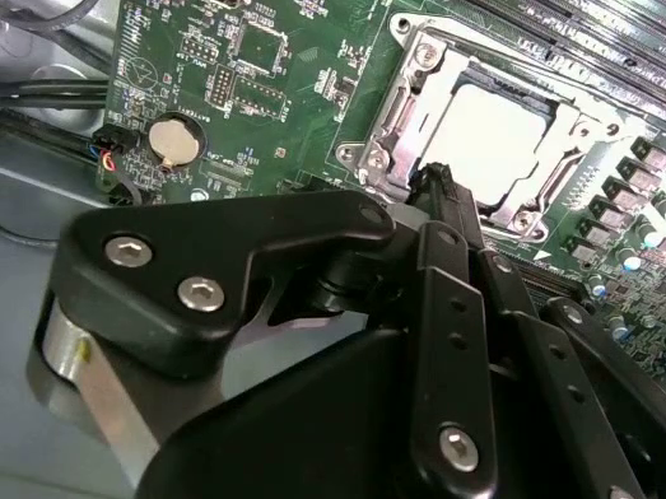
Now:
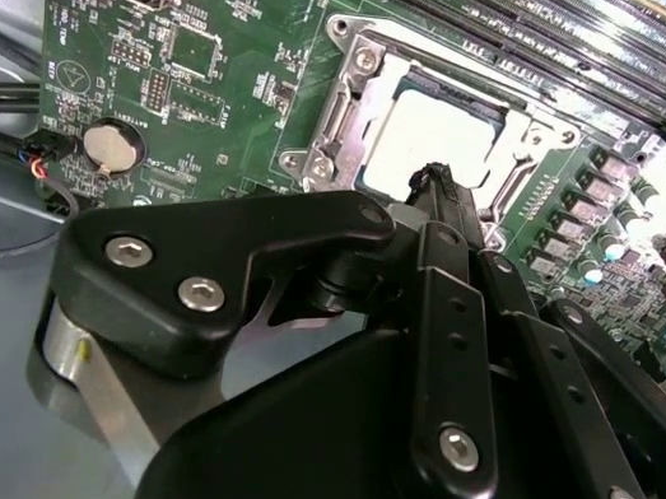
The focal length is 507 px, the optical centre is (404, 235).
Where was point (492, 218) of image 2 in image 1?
[537, 208]
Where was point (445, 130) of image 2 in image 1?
[498, 123]
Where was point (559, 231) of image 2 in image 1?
[601, 219]
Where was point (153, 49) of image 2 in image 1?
[221, 46]
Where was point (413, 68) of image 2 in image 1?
[471, 63]
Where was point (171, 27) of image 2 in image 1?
[239, 25]
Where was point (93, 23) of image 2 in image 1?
[165, 21]
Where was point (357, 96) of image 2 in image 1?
[416, 90]
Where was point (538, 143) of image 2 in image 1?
[585, 135]
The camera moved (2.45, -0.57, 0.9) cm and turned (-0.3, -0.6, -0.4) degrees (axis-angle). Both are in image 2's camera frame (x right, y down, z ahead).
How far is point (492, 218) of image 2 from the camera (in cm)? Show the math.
In image 1: (537, 208)
Lens distortion: small
Corrected for the turn = (537, 208) rotated by (0.3, 0.6, 0.4) degrees = (543, 206)
Parallax in x = 543 − 492 = 51 px
Pixels from centre = 543 − 404 = 139 px
Depth = (focal length × move right − pixels from centre × move ahead) / parallax = (507 × 2.45 − 139 × 0.9) / 51 = (1242.15 − 125.1) / 51 = 1117.05 / 51 = 21.9 cm
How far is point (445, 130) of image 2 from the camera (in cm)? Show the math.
In image 1: (498, 123)
Lens distortion: small
Corrected for the turn = (498, 123) rotated by (0.3, 0.6, 0.4) degrees = (504, 121)
Parallax in x = 504 − 445 = 59 px
Pixels from centre = 504 − 404 = 100 px
Depth = (focal length × move right − pixels from centre × move ahead) / parallax = (507 × 2.45 − 100 × 0.9) / 59 = (1242.15 − 90) / 59 = 1152.15 / 59 = 19.5 cm
